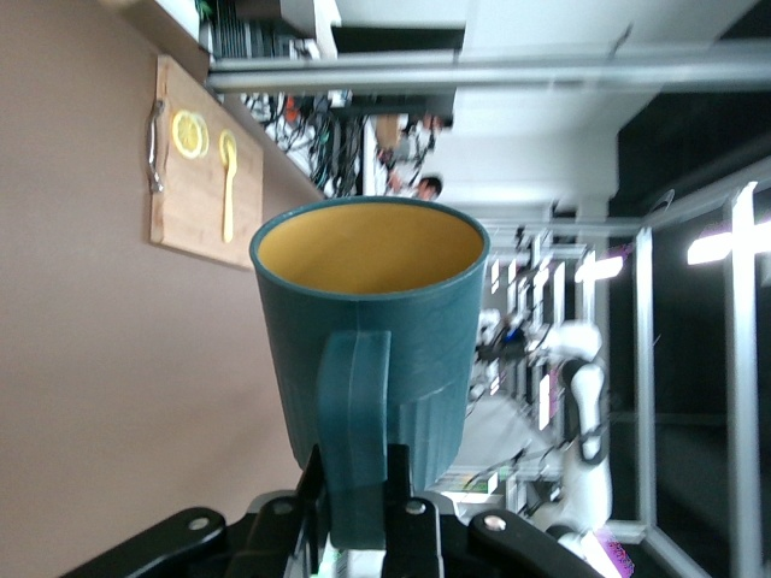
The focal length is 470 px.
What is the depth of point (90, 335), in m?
0.472
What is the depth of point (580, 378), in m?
1.123
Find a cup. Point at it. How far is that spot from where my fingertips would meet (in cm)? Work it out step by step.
Where the fingertips would meet: at (359, 470), depth ≈ 16.4 cm
Cup: at (370, 282), depth ≈ 19.2 cm
Forward = object depth − fingertip depth = 19.2 − 16.4 = 2.8 cm
Right of the fingertips ≈ 0.3 cm
Down from the fingertips ≈ -6.7 cm
Distance = √(forward² + right² + down²) = √(2.8² + 0.3² + (-6.7)²) = 7.3 cm
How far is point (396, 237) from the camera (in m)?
0.189
